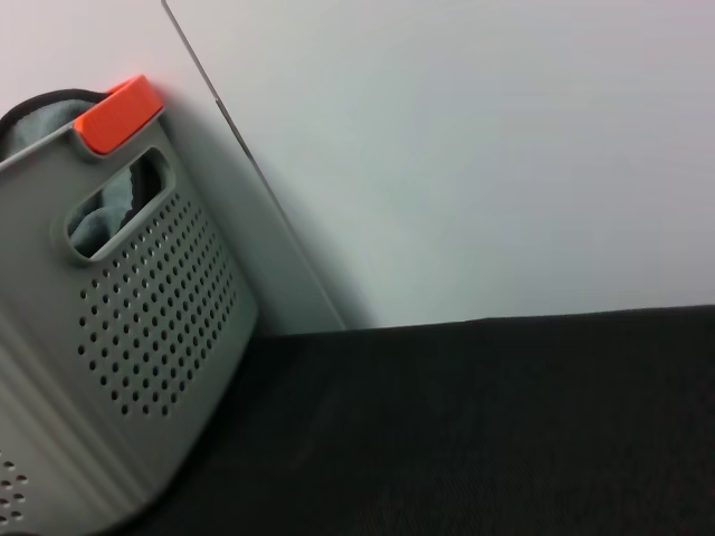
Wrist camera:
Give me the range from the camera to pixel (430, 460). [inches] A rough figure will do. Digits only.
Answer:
13
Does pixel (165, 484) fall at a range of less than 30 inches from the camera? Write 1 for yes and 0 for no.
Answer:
1
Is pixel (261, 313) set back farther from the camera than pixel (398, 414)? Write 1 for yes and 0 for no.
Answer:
1
